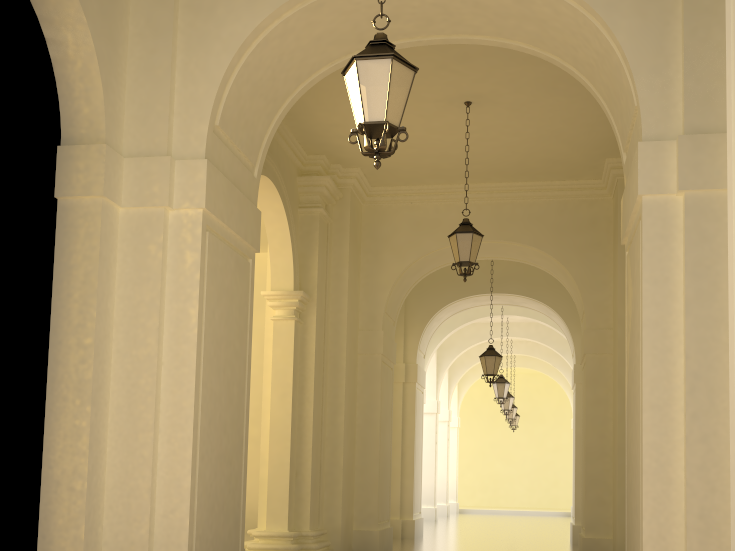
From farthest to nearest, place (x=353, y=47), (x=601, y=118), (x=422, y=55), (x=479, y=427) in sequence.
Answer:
(x=479, y=427)
(x=601, y=118)
(x=422, y=55)
(x=353, y=47)

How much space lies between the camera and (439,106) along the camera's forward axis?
12.8 m

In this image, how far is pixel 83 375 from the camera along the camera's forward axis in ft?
23.1

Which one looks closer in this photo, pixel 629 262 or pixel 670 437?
pixel 670 437

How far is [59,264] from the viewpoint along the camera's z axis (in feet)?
24.0

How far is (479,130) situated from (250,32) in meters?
6.30

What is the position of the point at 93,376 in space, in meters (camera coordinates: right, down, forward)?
(-2.20, 0.81, 7.04)

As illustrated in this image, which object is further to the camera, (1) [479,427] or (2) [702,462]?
(1) [479,427]

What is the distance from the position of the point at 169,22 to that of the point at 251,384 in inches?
539

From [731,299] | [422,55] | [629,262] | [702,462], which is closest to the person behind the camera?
[731,299]

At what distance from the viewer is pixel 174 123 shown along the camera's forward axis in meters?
7.84

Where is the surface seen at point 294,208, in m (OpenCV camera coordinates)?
(-1.17, -1.05, 14.46)

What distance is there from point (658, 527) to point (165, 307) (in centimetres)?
436

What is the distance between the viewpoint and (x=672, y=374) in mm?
6551

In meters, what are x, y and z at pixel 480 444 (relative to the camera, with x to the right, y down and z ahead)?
(5.40, 8.04, 41.03)

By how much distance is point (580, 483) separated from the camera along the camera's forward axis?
1878cm

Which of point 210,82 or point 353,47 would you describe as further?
point 353,47

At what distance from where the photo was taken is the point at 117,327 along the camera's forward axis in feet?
24.3

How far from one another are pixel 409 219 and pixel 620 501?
246 inches

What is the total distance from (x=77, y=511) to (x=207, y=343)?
1753mm

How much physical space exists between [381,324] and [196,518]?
29.3ft

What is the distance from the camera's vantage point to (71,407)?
23.0 feet

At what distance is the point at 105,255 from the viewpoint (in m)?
7.36
